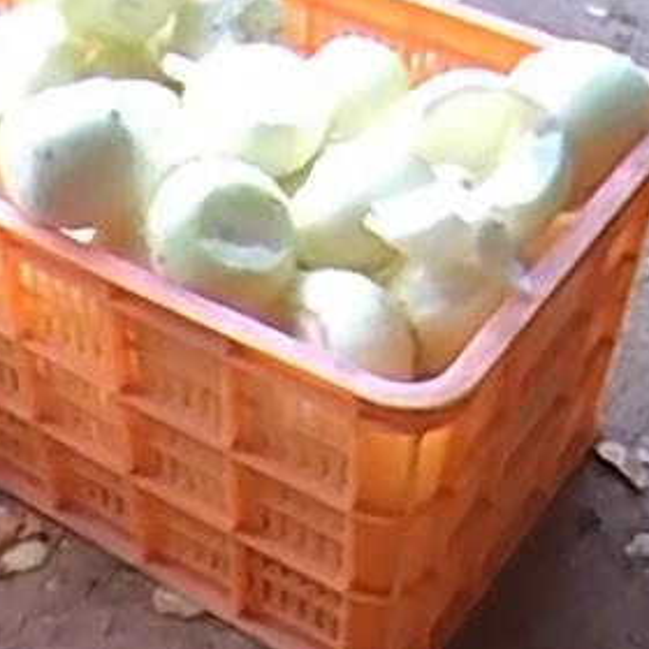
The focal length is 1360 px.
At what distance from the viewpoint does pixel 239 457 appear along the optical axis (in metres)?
0.821

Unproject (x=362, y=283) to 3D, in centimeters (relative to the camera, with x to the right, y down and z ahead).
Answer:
(2.2, -2.3, 79.5)

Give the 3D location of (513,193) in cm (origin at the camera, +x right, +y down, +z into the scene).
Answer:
(11.0, -7.6, 81.9)

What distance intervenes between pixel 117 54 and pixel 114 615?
0.410 metres

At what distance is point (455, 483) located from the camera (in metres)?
0.785

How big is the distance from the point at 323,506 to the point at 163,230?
19.0cm

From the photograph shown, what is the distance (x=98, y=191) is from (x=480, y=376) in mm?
243

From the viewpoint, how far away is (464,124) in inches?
31.61

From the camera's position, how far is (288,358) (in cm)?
72.8

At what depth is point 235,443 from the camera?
2.672 ft

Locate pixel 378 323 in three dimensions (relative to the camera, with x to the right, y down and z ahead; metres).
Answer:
(0.030, 0.000, 0.779)

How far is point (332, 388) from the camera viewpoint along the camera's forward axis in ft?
2.395

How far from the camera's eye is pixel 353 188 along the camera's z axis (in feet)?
2.734

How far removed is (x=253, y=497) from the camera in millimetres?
842

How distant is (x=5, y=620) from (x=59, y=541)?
3.00 inches

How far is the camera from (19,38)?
1.015 m

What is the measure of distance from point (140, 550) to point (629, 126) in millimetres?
440

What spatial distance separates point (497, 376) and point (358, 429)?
94mm
